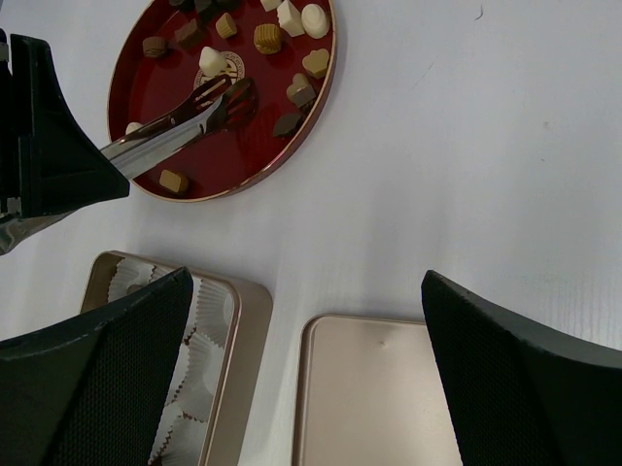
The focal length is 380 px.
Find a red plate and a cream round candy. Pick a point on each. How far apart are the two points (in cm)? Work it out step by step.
Red plate: at (229, 160), depth ≈ 40.6 cm
Cream round candy: at (316, 24), depth ≈ 38.2 cm
Difference in the image plane ≈ 16.2 cm
Depth difference = 40.6 - 38.2 = 2.4 cm
Distance = √(difference in the image plane² + depth difference²) = √(16.2² + 2.4²) = 16.4 cm
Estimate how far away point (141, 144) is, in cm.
31.3
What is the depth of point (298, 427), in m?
0.33
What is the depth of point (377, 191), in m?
0.34
